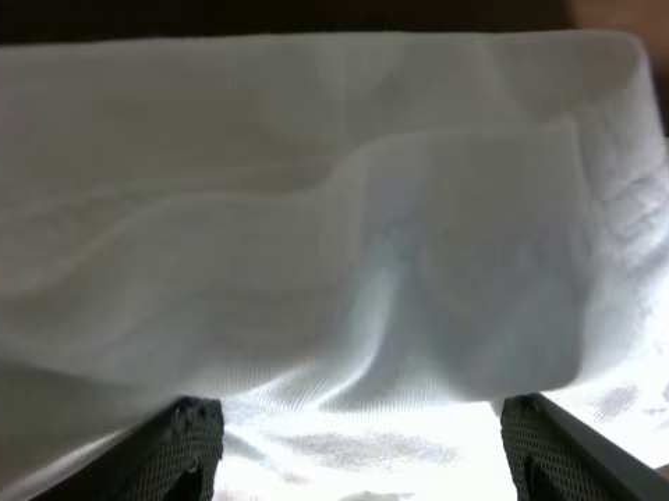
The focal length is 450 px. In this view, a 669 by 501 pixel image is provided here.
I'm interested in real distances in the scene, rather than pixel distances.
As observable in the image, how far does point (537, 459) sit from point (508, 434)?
0.050 feet

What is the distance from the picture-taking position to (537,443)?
7.6cm

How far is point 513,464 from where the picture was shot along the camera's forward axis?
0.289 ft

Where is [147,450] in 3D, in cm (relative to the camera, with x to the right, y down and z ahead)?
(-2.7, 2.9, 6.7)

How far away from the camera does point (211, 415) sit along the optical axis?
0.09 m

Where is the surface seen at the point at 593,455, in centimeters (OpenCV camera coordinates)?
(3.7, 2.9, 6.1)

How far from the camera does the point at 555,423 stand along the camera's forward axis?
0.07 m

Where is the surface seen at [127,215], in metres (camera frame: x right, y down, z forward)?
(-0.036, -0.006, 0.082)

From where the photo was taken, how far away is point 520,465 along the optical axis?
8.4 centimetres

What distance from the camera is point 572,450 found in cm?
6.5

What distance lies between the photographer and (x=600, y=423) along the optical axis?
12.9cm

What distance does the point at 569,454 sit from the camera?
0.214 feet

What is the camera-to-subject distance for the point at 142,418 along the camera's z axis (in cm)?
10.0
